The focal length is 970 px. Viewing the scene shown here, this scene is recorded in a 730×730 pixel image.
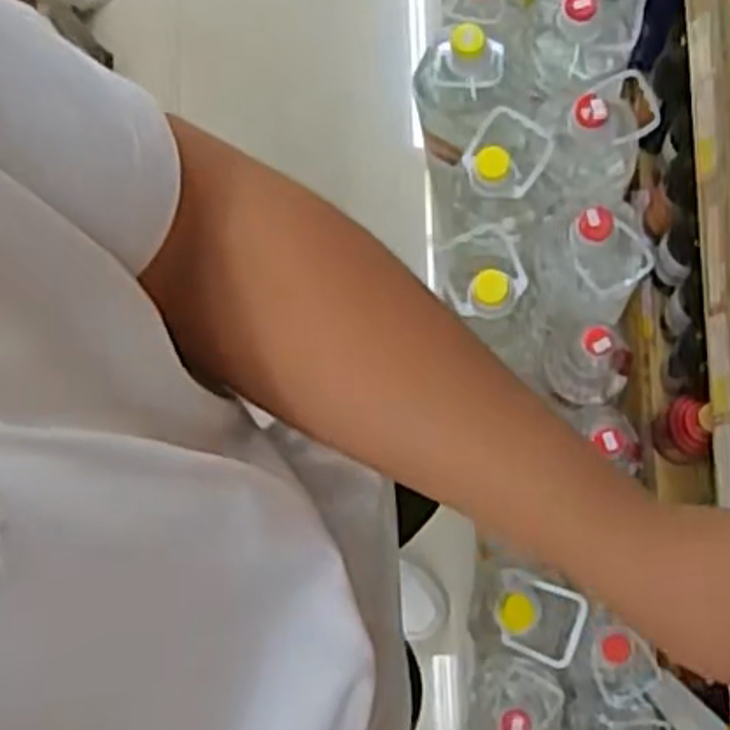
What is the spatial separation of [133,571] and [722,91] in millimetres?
703

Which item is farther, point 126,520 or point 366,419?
point 366,419

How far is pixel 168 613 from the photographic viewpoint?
0.324m

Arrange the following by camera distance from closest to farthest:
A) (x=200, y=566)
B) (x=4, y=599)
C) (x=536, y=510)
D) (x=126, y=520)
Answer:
(x=4, y=599), (x=126, y=520), (x=200, y=566), (x=536, y=510)

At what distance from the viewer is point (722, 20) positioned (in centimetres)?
83.1

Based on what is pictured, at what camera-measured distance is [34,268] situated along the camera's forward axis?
290mm

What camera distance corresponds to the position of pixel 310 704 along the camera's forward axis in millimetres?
363

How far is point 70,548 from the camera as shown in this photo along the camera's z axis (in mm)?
283

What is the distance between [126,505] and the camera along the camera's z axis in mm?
300

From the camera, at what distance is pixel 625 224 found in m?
1.194

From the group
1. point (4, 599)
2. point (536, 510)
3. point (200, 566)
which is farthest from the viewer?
point (536, 510)

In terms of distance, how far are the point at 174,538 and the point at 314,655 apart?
83 millimetres

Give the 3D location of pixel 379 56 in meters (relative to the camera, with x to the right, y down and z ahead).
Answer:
(0.027, -0.528, 1.654)

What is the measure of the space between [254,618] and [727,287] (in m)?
0.569

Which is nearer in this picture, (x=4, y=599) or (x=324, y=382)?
(x=4, y=599)

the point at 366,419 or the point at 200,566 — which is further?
the point at 366,419

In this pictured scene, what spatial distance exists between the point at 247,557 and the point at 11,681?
10.4cm

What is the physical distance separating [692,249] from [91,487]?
3.466 ft

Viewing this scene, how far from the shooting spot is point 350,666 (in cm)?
38.0

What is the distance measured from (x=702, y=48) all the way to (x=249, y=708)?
723mm

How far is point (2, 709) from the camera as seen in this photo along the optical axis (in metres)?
0.268

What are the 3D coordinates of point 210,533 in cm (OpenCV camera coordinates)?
(-5.1, 5.6, 33.9)

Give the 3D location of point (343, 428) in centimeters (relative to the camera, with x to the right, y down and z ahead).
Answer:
(-0.8, 2.6, 41.6)
